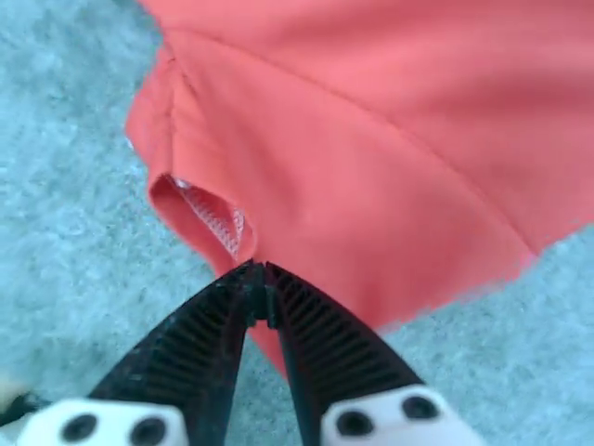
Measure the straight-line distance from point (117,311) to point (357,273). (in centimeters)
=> 8.5
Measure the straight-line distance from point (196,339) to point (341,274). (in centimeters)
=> 6.9
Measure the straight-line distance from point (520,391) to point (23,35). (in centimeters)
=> 23.9
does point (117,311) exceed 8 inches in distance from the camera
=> No
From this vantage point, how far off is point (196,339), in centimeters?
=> 9.7
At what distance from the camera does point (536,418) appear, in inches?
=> 8.3
